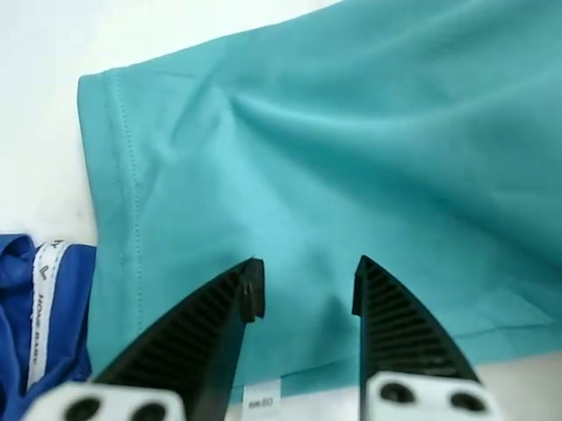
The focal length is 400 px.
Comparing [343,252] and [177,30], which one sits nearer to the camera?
[343,252]

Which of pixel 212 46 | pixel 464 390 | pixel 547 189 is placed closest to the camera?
pixel 464 390

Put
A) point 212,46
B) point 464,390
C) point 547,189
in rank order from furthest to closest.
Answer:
1. point 212,46
2. point 547,189
3. point 464,390

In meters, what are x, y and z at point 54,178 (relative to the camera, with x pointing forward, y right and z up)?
(0.196, -0.112, 0.016)

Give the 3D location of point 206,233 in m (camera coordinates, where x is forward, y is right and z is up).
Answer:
(0.165, -0.031, -0.010)

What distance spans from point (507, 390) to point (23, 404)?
0.548 ft

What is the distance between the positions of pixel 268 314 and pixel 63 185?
0.121 metres

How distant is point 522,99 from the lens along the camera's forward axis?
0.148 metres

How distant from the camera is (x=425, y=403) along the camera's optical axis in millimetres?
70

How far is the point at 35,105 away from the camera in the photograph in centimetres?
21.1

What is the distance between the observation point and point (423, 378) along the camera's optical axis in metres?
0.076

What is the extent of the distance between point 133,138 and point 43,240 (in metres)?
0.065

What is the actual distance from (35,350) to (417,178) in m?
0.168

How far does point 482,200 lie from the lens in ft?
0.478

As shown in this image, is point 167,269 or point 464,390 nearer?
point 464,390

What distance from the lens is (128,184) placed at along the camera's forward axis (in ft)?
0.585

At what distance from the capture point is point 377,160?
0.158 metres

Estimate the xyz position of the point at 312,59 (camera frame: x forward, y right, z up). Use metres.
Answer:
(0.177, 0.014, 0.067)

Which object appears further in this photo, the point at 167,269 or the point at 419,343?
the point at 167,269

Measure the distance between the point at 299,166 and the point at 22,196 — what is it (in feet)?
0.459

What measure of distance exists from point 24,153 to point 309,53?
0.153m

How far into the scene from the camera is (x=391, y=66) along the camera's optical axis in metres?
0.167

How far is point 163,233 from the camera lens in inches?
6.63
